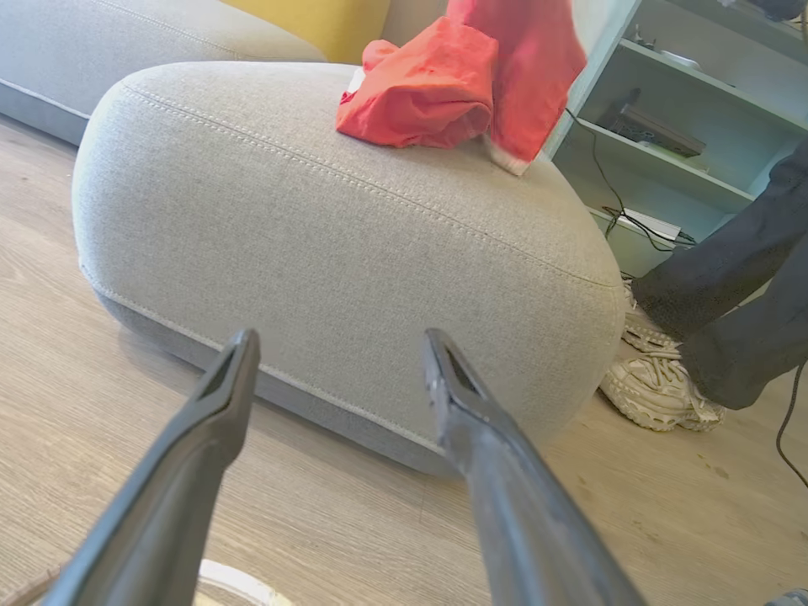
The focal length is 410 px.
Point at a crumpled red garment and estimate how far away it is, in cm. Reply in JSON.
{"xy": [419, 93], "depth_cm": 34.2}
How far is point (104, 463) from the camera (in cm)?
42.3
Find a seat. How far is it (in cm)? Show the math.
Pixel: (339, 236)
Edge pixels: (87, 126), (601, 374)
Apparent size = √((601 − 87)² + (374 − 126)²) = 571 px
Physical size ≈ 54.2 cm
Depth = focal length × physical size ÷ apparent size = 410 × 54.2 ÷ 571 = 38.9 cm
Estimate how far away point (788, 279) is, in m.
0.653
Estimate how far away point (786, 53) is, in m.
1.171
